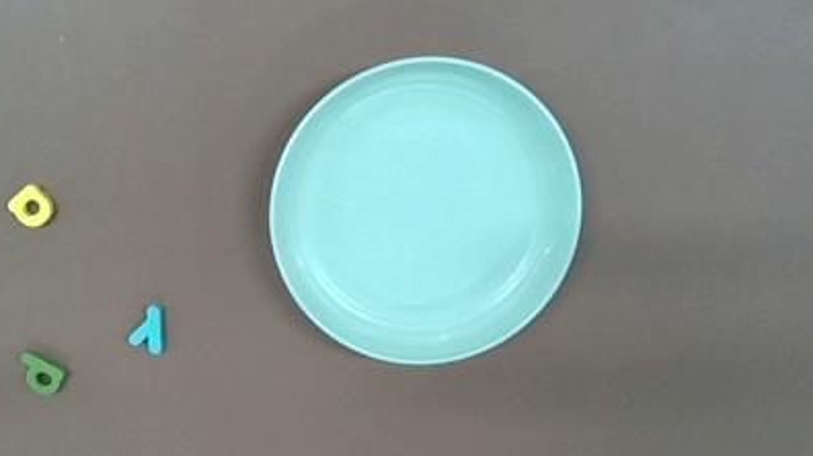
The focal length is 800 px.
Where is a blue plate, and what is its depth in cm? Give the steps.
Location: (426, 181)
Opposite edges: (315, 321), (537, 99)
Size in the image = sqrt((537 - 315)^2 + (321 - 99)^2) = 314 px
Physical size ≈ 19.8 cm
Depth = focal length * physical size / size in the image = 800 * 19.8 / 314 = 50.4 cm
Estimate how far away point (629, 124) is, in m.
0.512
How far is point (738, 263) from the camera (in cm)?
53.7
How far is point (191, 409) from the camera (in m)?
0.576
